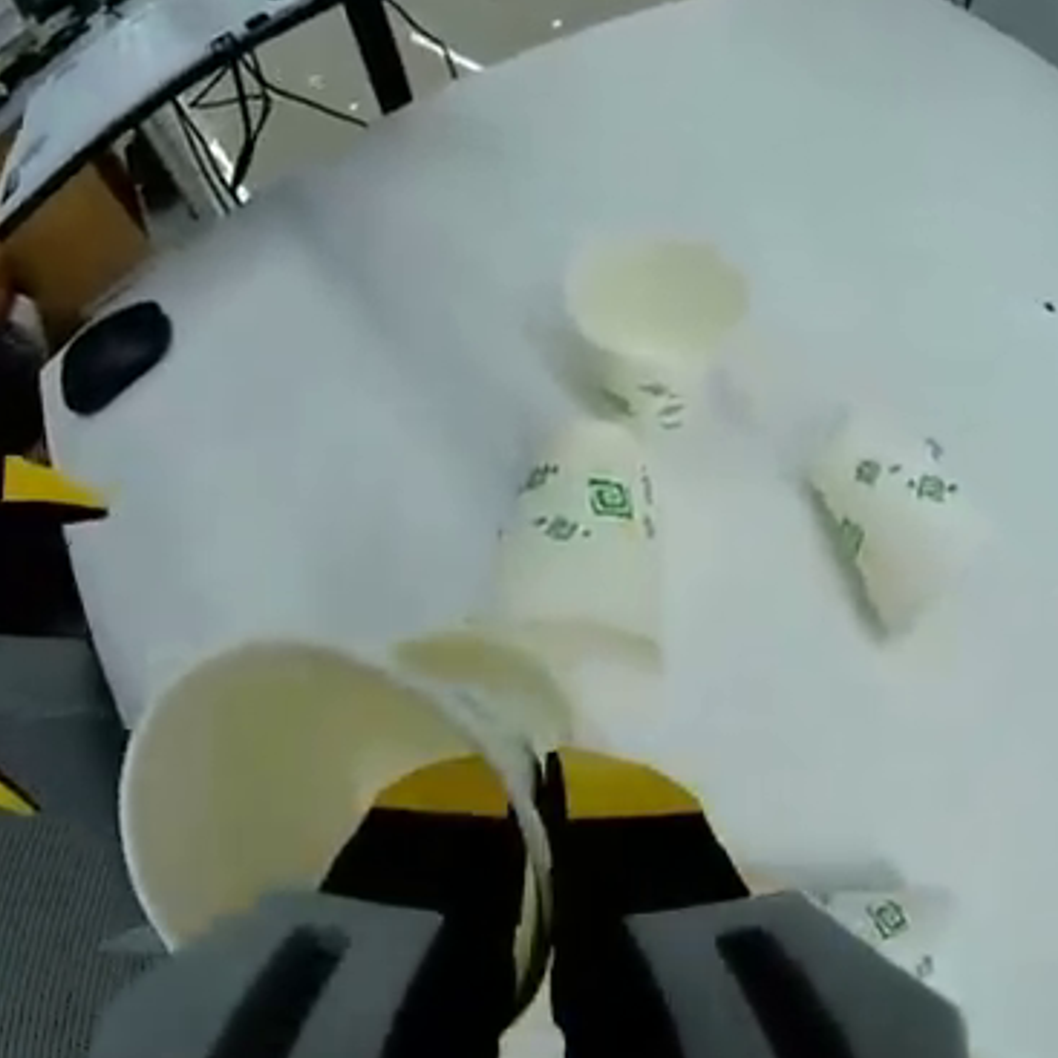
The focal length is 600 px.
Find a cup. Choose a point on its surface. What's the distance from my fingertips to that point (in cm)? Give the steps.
Where the fingertips would meet: pixel (585, 697), depth ≈ 12.8 cm
Cup: pixel (655, 307), depth ≈ 23.1 cm
Ahead = object depth − fingertip depth = 23.1 − 12.8 = 10.3 cm
Right of the fingertips ≈ 3.6 cm
Down from the fingertips ≈ -11.2 cm
Straight-line distance = √(ahead² + right² + down²) = √(10.3² + 3.6² + (-11.2)²) = 15.6 cm
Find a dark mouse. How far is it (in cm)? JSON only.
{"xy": [105, 361], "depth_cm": 33.7}
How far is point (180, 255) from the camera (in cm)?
40.3
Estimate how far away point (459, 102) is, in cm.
44.5
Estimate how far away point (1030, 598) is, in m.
0.226
